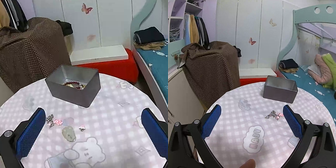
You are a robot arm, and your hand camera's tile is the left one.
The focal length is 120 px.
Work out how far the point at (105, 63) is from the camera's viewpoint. about 1172mm
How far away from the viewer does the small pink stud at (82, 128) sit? about 277mm
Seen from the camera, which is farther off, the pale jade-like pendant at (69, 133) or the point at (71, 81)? the point at (71, 81)
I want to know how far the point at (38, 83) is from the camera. about 465mm
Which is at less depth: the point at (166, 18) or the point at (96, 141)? the point at (96, 141)
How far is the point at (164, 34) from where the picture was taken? about 1167mm
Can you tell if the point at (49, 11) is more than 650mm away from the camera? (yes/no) yes
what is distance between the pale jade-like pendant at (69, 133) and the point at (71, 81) about 211mm
